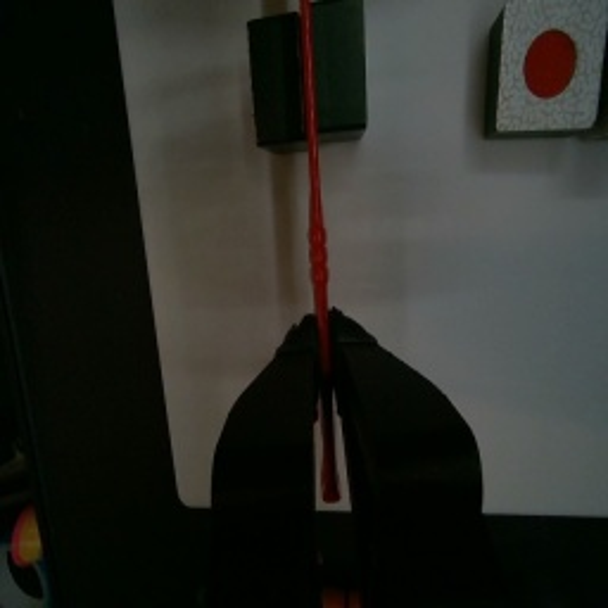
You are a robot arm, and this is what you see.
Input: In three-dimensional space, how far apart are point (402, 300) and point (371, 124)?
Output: 6.8 centimeters.
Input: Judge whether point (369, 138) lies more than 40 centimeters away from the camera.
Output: No.
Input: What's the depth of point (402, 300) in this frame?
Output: 19.3 centimeters.
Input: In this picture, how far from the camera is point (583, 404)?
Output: 18.8 centimeters.
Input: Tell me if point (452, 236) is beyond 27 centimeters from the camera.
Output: No.
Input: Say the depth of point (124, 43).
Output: 19.1 centimeters.
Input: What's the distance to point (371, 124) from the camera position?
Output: 18.0 centimeters.
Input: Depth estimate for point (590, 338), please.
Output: 18.2 centimeters.
